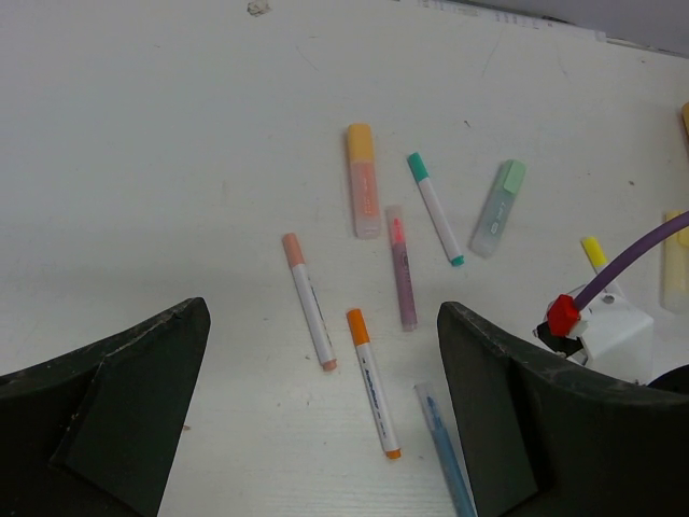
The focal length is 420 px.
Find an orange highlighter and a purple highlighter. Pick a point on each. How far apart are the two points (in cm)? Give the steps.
Orange highlighter: pixel (360, 334), depth ≈ 35.8 cm
Purple highlighter: pixel (401, 261), depth ≈ 39.0 cm
Gap across the image ≈ 7.3 cm
Depth gap = 39.0 − 35.8 = 3.2 cm
Distance = √(gap across the image² + depth gap²) = √(7.3² + 3.2²) = 8.0 cm
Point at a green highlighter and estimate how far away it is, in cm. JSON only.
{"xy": [512, 171], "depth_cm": 43.6}
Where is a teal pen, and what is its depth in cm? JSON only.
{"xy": [458, 485], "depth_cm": 33.2}
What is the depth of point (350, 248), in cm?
39.1
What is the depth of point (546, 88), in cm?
50.9
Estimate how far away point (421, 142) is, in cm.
44.7
